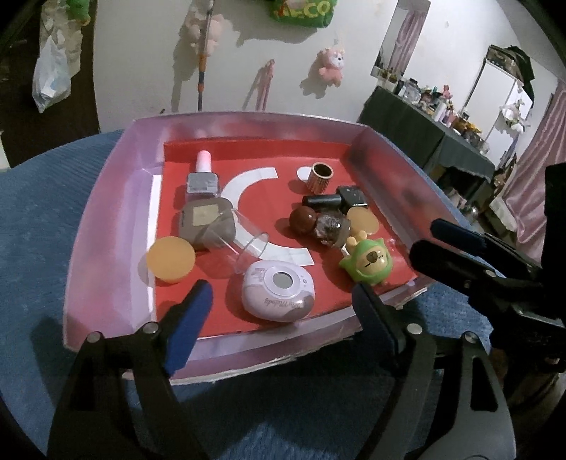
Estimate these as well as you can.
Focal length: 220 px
What's the camera depth reading for the studded cylinder at (320, 176)?
(1) 23.2 centimetres
(2) 32.9 centimetres
=> (1)
Does the pink-capped polish bottle at (203, 176) sit beyond the 30 centimetres mark from the camera?
(1) No
(2) Yes
=> (1)
The brown case at (204, 224) and the black bottle at (336, 200): which is further from the camera?
(1) the brown case
(2) the black bottle
=> (2)
What's the depth to the brown-capped glitter bottle at (318, 223)?
(1) 19.7 centimetres
(2) 37.9 centimetres
=> (1)
does the camera sit more than 8.4 centimetres from the toy at (368, 262)
(1) No
(2) Yes
=> (2)
Guess how far the red floor at (283, 218) is from the lens.
(1) 22.0 centimetres
(2) 48.0 centimetres
(3) 10.1 centimetres
=> (1)
I'd like to know which is nearer the camera: the point at (157, 295) or the point at (213, 147).
(1) the point at (213, 147)
(2) the point at (157, 295)
=> (2)
